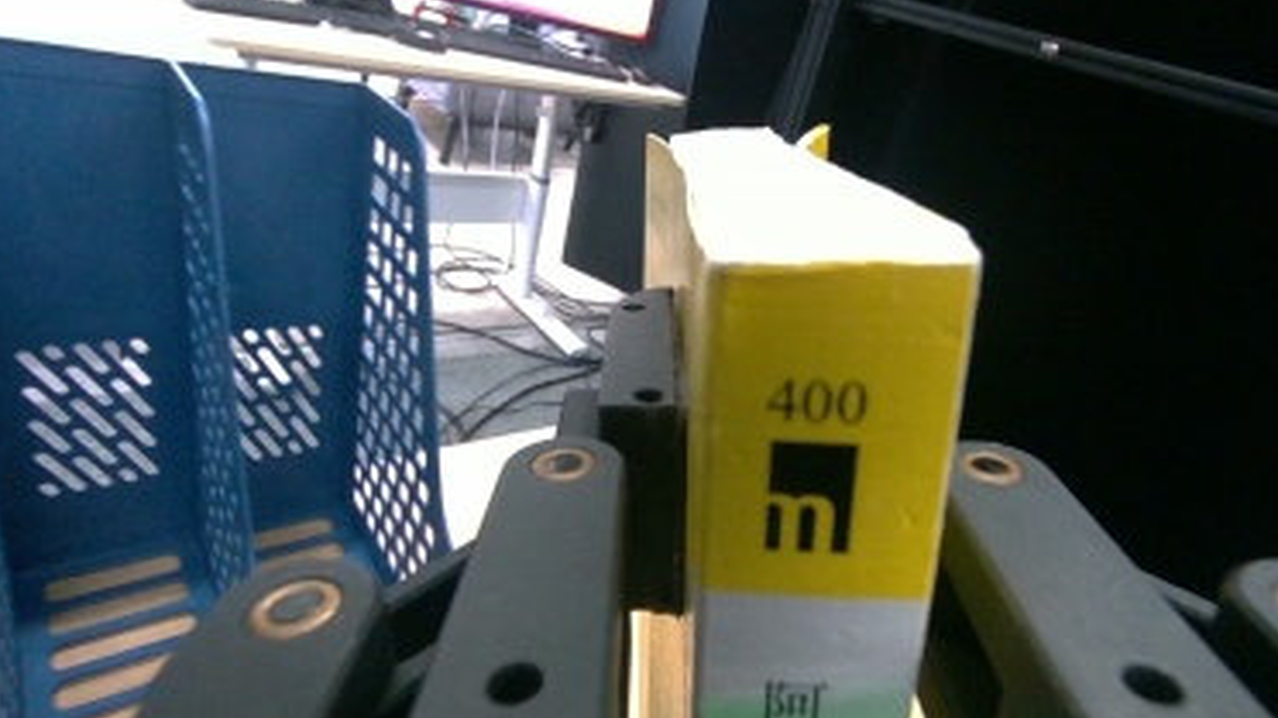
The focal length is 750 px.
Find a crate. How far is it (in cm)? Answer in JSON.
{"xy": [321, 149], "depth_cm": 37.4}
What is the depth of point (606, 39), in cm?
193.2
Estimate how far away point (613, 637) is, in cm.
5.5
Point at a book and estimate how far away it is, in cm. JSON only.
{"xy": [822, 273], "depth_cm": 5.5}
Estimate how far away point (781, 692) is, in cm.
6.8
